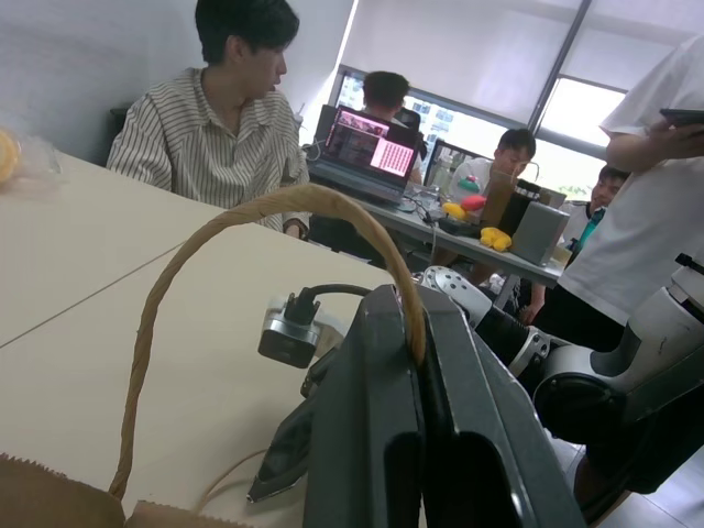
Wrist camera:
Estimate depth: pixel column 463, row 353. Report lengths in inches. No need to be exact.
3 in
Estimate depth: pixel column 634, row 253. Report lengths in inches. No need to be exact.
38 in
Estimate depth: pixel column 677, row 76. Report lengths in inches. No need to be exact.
37 in
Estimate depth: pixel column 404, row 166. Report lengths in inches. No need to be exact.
51 in
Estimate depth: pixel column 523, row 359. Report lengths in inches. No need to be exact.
15 in
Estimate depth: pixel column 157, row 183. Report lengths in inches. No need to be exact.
38 in
